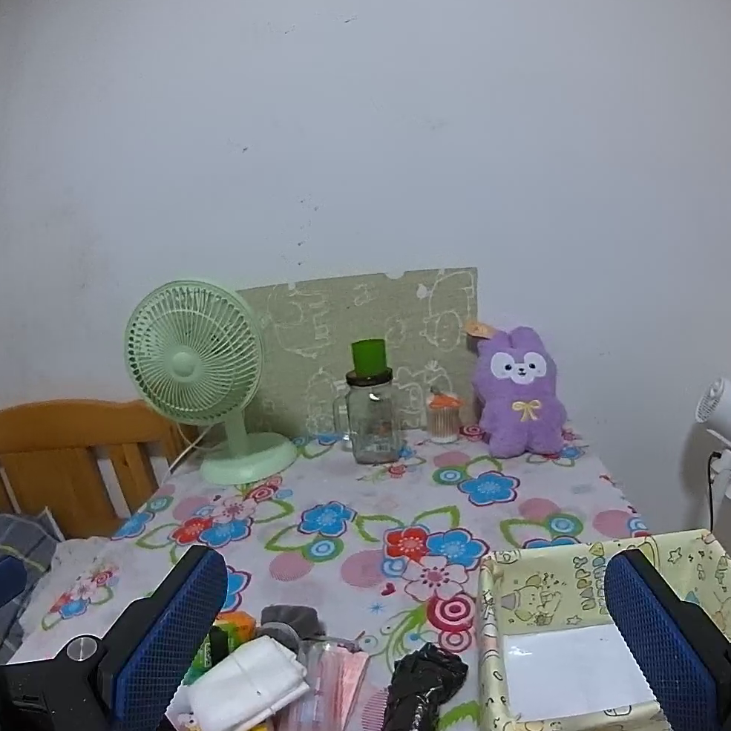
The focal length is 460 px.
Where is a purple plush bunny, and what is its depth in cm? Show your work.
Location: (523, 413)
Edges: (482, 399), (555, 388)
Size in the image = √((555 − 482)² + (399 − 388)²) = 74 px
Actual size ≈ 12.1 cm
Distance from the camera = focal length × actual size ÷ size in the image = 460 × 12.1 ÷ 74 = 75.2 cm
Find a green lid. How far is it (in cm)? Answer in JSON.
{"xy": [371, 350], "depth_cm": 67.5}
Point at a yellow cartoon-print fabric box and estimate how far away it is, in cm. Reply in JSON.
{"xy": [552, 588], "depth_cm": 33.4}
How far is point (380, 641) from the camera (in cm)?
38.0
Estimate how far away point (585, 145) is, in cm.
66.4
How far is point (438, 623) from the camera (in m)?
0.396
